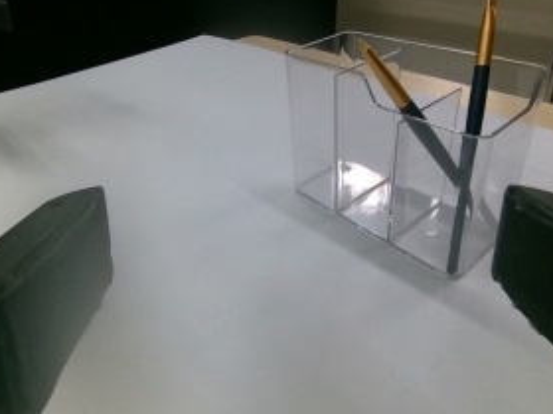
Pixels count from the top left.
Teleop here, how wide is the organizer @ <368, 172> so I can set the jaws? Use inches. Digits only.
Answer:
5.0
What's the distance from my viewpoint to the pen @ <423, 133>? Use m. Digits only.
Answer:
0.198
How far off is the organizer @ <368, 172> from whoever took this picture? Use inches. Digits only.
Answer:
9.4
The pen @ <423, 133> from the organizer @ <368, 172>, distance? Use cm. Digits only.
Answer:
4.7
